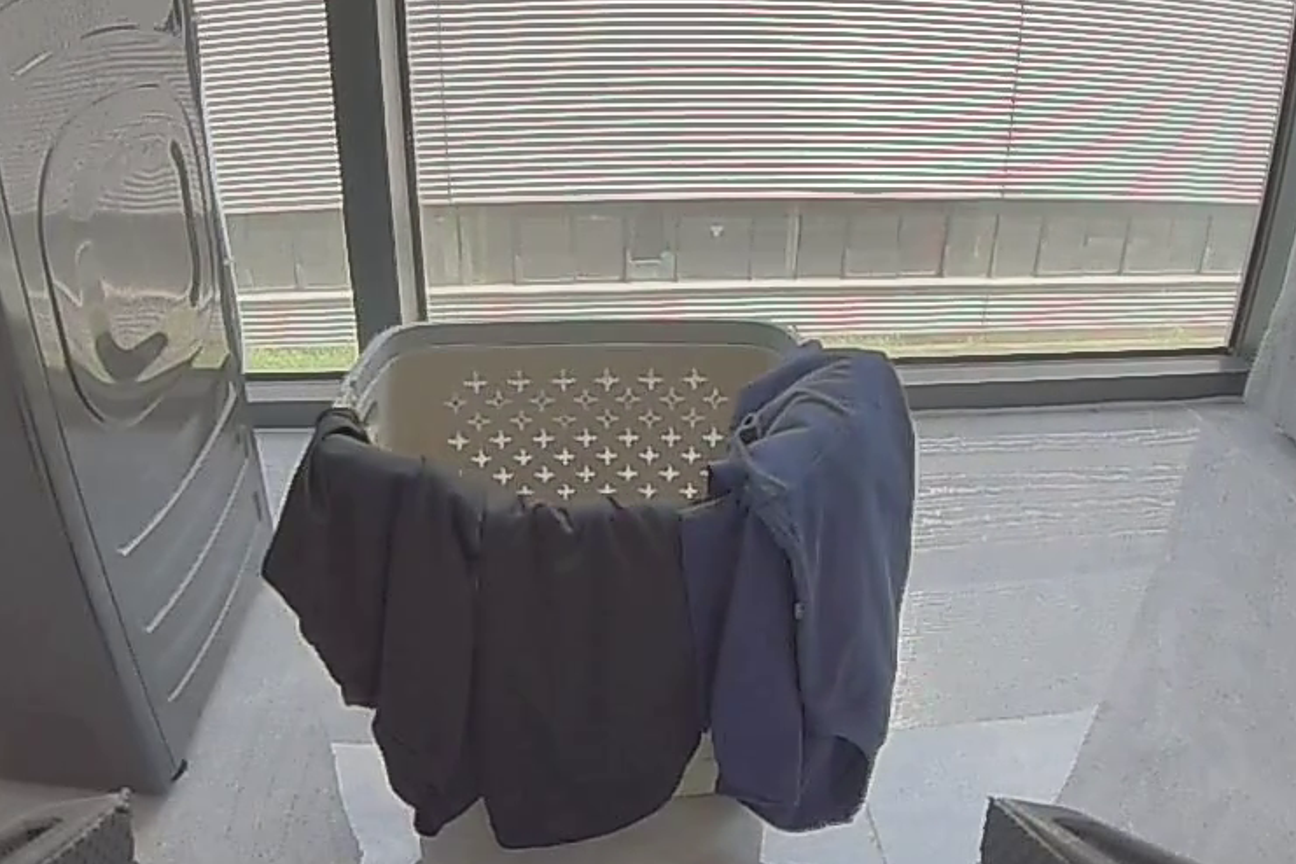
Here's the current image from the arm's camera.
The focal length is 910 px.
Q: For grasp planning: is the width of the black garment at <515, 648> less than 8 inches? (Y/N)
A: N
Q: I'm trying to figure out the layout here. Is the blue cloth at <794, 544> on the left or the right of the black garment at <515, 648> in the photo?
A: right
